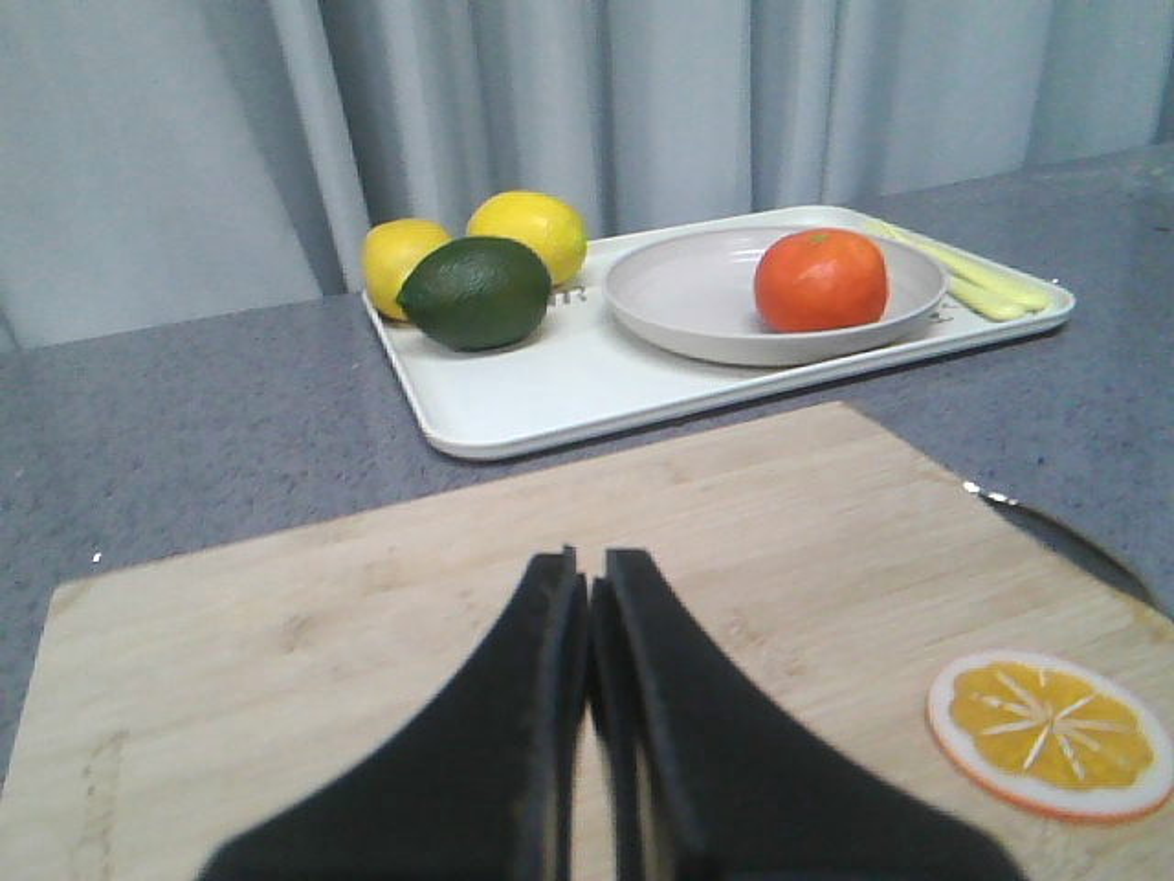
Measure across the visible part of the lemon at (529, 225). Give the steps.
True size ≈ 7.3 cm
Endpoints: (487, 200), (583, 257)
Apparent size = √((583 - 487)² + (257 - 200)²) = 112 px
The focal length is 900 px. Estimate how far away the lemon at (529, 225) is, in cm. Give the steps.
Distance = focal length × true size / apparent size = 900 × 7.3 / 112 = 58.7 cm
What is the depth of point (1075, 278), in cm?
57.7
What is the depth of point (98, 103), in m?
0.534
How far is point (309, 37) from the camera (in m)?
0.568
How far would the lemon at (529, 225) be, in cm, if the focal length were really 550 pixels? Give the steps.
Distance = focal length × true size / apparent size = 550 × 7.3 / 112 = 35.8 cm
